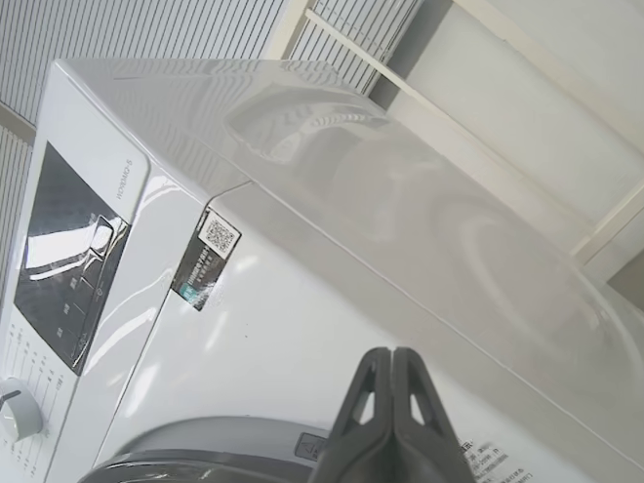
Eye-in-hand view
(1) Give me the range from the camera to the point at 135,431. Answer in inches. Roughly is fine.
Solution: 15
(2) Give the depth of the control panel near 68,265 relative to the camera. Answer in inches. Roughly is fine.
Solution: 14
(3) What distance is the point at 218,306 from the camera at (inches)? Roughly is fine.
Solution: 12
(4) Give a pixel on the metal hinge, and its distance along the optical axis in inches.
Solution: metal hinge not visible
